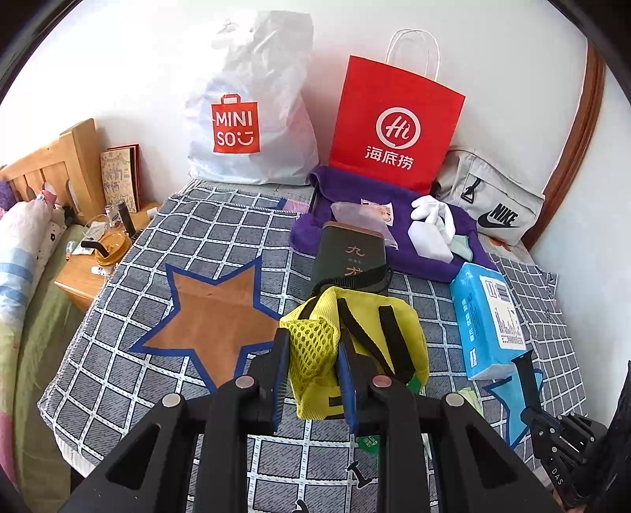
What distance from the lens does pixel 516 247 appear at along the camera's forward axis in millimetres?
502

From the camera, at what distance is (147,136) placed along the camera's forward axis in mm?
489

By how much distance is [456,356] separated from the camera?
262 millimetres

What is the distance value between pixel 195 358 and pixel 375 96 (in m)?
0.472

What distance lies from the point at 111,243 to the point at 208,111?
0.963 feet

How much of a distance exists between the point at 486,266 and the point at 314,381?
1.313ft

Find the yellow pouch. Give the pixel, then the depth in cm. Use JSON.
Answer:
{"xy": [367, 336], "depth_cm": 13.3}

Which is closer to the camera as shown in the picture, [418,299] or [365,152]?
[418,299]

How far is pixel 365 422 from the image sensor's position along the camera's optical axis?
6.3cm

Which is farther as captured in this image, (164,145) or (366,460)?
(164,145)

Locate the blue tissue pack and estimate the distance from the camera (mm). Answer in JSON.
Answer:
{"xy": [489, 316], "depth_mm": 239}

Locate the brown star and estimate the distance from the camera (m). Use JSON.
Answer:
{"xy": [215, 320], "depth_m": 0.247}

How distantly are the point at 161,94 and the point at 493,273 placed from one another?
0.816m

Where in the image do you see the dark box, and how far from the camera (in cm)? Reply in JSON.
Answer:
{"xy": [349, 257], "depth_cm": 25.6}

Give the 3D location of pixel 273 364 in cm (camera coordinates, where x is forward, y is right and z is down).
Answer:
(8.7, -1.4, 3.4)

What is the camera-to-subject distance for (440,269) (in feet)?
1.052

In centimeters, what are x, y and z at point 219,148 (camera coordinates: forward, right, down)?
(35.2, -15.7, -21.4)

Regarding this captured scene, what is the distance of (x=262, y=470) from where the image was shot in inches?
6.20

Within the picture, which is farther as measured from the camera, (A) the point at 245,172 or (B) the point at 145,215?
(B) the point at 145,215

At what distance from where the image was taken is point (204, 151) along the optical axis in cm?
36.9

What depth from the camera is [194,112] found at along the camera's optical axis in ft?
1.047
